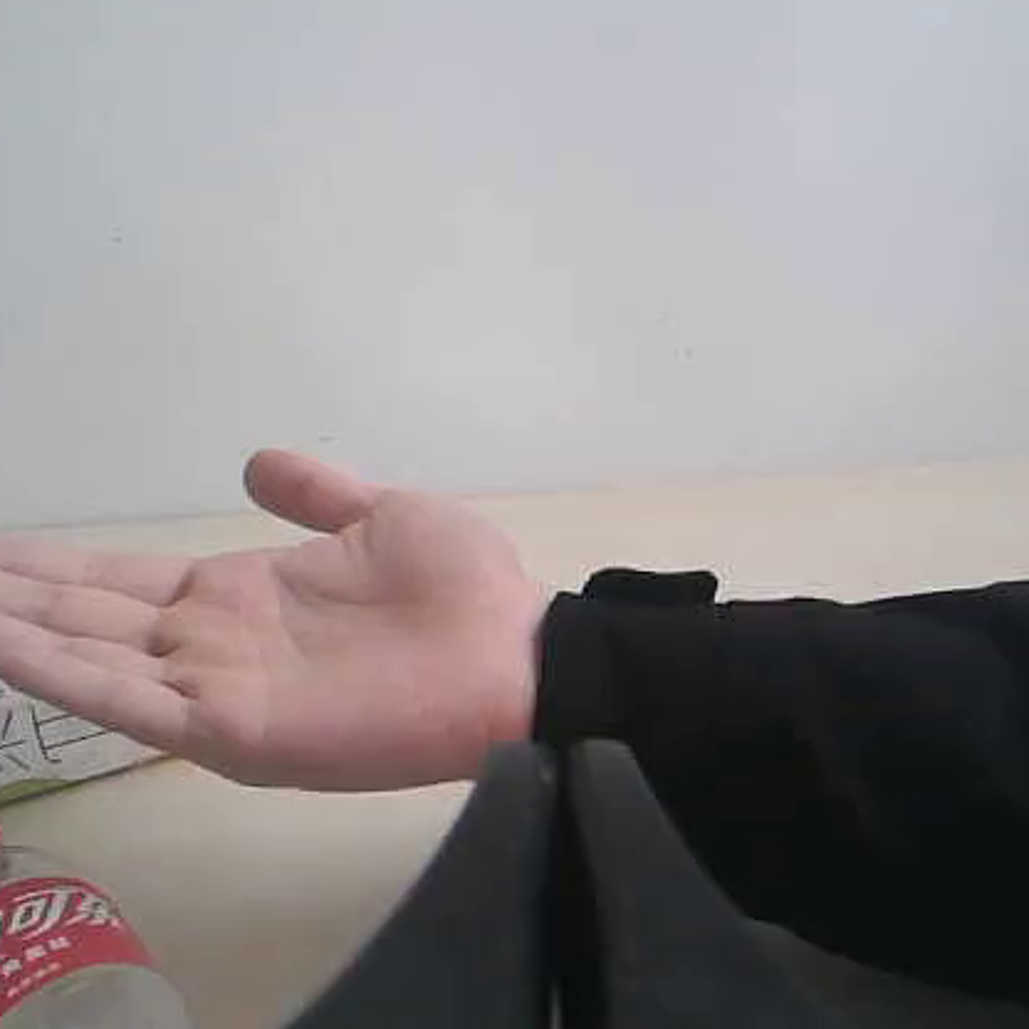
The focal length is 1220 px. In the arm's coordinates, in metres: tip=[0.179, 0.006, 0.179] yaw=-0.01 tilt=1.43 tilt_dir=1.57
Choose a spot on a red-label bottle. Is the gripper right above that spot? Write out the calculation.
Red-label bottle: pixel (25, 1000)
Going straight down, the gripper lands: below the image
Error right in the image: about -0.146 m
Error up in the image: about 0.123 m
Image right, in the arm's axes = (cos(yaw), sin(yaw)) = (cos(-0.01), sin(-0.01)) = (1.000, -0.010)
Image up, in the arm's axes = (-sin(yaw), cos(yaw)) = (0.010, 1.000)
Move = error right * image right + error up * image up = -0.146 * (1.000, -0.010) + 0.123 * (0.010, 1.000) = (-0.145, 0.124) m
Target = tip + move = (0.179, 0.006) + (-0.145, 0.124) = (0.034, 0.130) m
Length of the move = sqrt((-0.145)^2 + 0.124^2) = 0.191 m
Lined up (within 0.02 m)? 0.191 >= 0.02, so no
